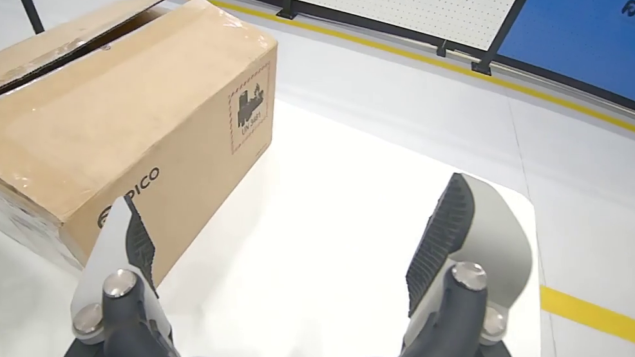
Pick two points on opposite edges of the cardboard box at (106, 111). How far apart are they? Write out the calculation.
Physical size ≈ 27.8 cm
Edges: (20, 42), (221, 202)
Size in the image = √((221 - 20)² + (202 - 42)²) = 257 px
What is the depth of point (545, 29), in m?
1.870
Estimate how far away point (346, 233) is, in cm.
40.6
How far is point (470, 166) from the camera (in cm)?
141.2
